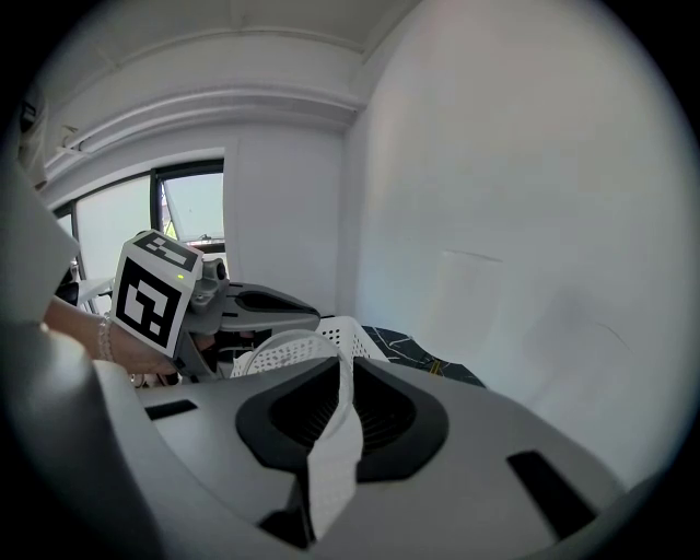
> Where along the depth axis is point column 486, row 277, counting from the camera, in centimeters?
38 cm
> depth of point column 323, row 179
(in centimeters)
135 cm
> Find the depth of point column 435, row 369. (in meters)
0.34 m
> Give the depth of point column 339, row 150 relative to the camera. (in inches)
51 in
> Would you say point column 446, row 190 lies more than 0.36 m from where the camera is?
yes
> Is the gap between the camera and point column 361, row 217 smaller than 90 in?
yes
